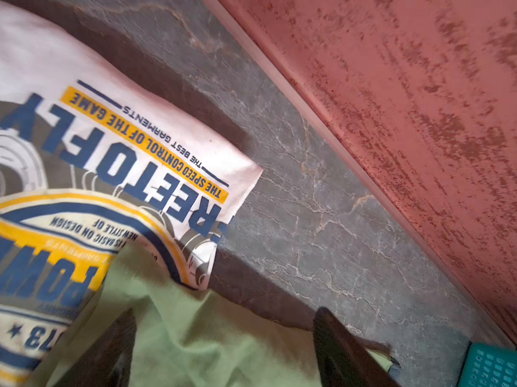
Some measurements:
Are my fingertips within 10 in of the green cloth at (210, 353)? Yes or no? Answer: yes
